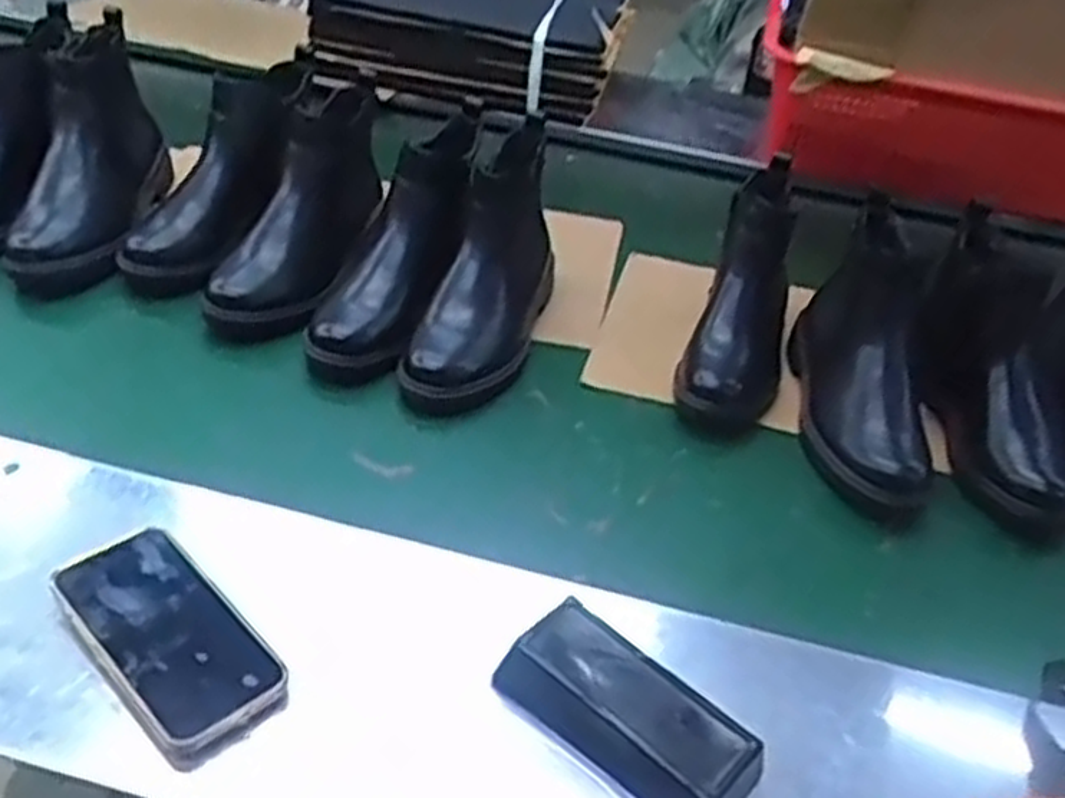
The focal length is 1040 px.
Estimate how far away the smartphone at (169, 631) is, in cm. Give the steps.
Edge pixels: (107, 546), (236, 730)
True span across the line of sight ≈ 14.0 cm
Apparent span = sqrt((236 - 107)^2 + (730 - 546)^2) = 225 px
Depth = focal length * true span / apparent span = 1040 * 14.0 / 225 = 64.7 cm
